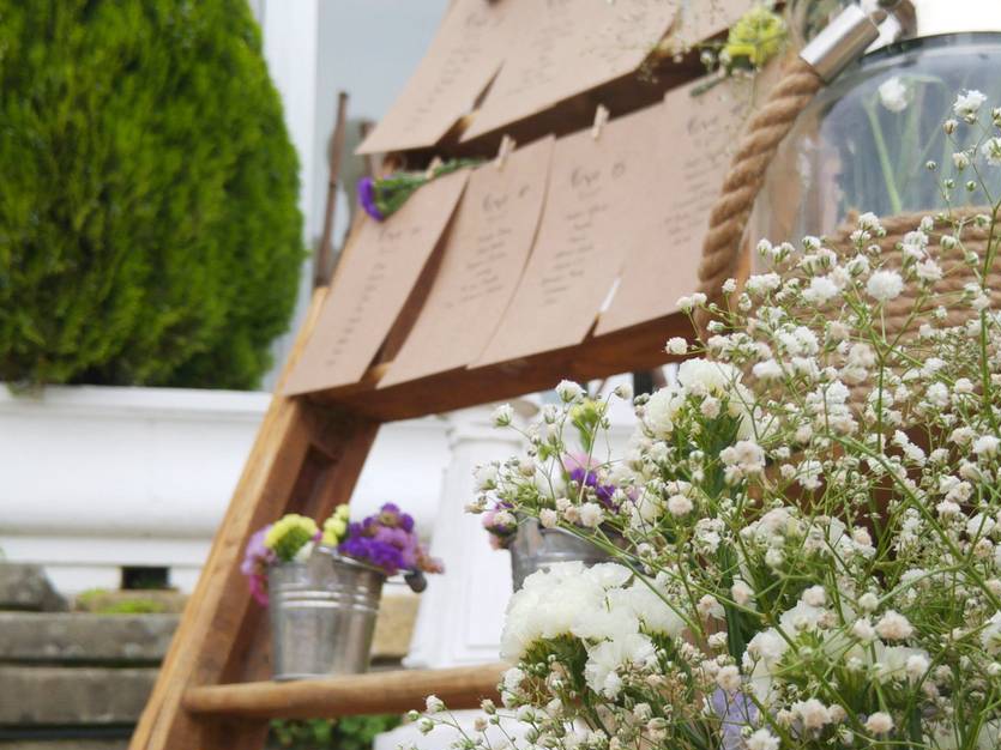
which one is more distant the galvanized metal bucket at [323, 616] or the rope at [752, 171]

My answer is the galvanized metal bucket.

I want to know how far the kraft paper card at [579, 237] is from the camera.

Approximately 172.8 cm.

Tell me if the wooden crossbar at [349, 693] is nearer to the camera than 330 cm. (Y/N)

Y

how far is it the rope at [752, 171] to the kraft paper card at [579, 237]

39.8 cm or so.

